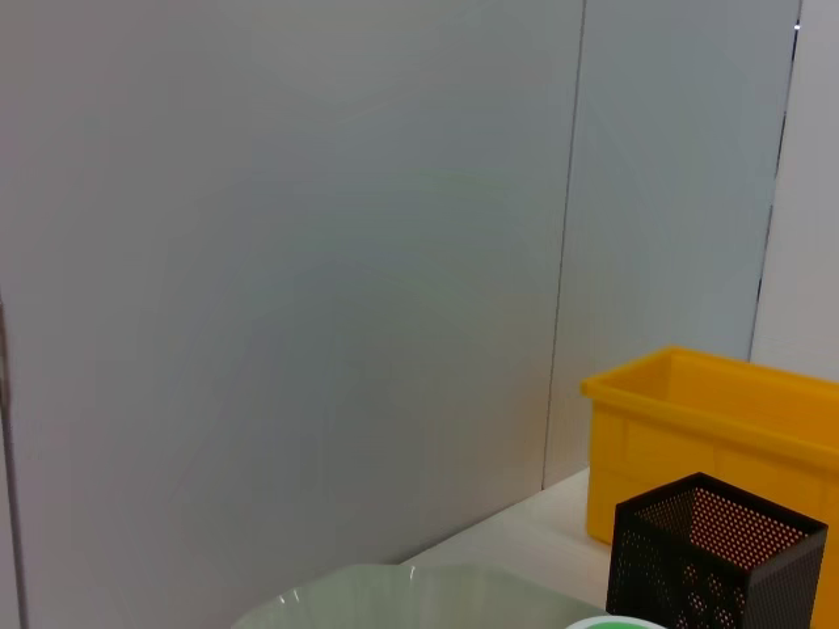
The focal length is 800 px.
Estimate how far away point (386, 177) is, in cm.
46.7
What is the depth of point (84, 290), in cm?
35.5
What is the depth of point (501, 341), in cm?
57.8
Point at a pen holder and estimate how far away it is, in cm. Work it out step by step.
Location: (715, 558)
Edges: (614, 543), (819, 566)
Size in the image = √((819 - 614)² + (566 - 543)²) = 206 px
Actual size ≈ 9.6 cm
Depth = focal length · actual size / size in the image = 800 · 9.6 / 206 = 37.3 cm
